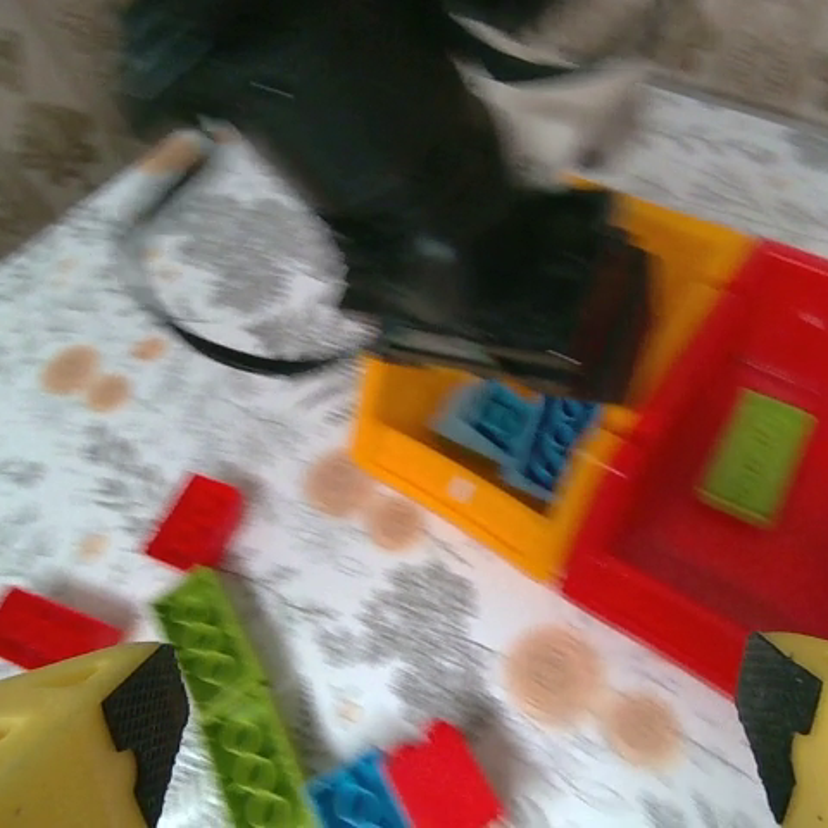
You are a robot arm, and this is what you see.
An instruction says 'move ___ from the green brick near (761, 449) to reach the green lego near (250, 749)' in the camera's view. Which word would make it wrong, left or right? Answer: Right
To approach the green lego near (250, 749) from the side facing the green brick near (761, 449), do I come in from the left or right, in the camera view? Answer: Right
